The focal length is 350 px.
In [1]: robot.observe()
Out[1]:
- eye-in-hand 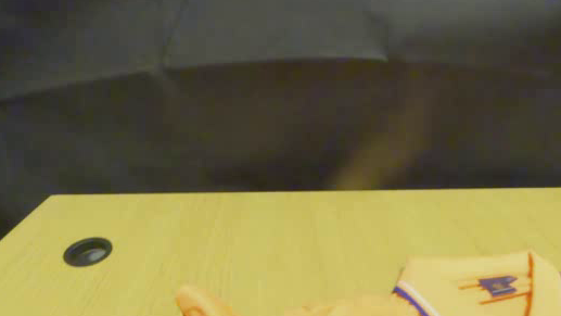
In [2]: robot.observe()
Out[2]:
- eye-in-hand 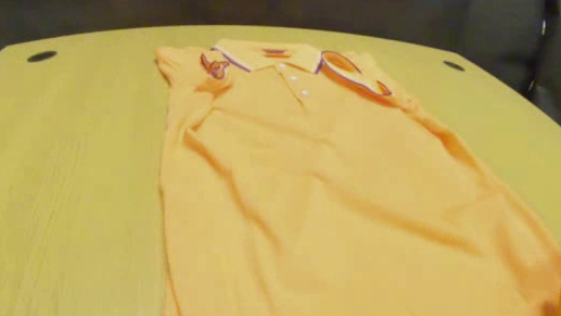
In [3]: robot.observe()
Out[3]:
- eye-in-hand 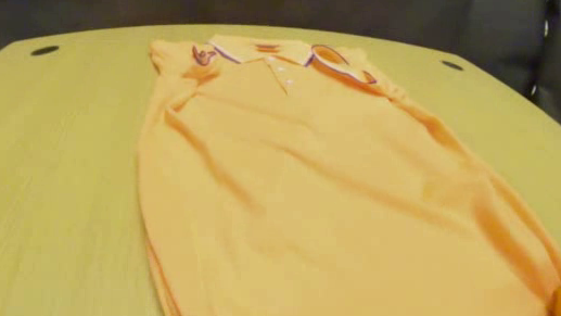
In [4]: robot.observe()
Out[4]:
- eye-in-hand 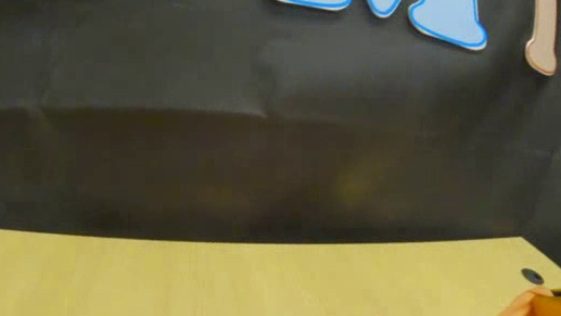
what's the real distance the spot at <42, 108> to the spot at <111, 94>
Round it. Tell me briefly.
Just about 0.10 meters.
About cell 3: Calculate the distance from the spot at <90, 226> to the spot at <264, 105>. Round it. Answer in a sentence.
My estimate is 0.24 meters.
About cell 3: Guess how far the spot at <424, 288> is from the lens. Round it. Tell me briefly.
Maybe 0.20 meters.
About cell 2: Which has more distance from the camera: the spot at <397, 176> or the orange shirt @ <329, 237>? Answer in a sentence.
The spot at <397, 176> is farther.
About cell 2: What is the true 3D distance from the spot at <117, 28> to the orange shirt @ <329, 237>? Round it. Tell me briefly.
0.74 meters
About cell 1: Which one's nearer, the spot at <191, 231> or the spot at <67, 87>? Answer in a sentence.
The spot at <191, 231> is nearer the lens.
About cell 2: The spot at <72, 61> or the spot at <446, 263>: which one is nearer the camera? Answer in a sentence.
That would be the spot at <446, 263>.
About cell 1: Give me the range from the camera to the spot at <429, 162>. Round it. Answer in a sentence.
Its depth is about 0.49 meters.
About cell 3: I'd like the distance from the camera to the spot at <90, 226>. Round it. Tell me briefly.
Depth: 0.20 meters.
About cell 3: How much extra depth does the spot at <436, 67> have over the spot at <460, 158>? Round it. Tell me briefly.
About 0.35 meters.
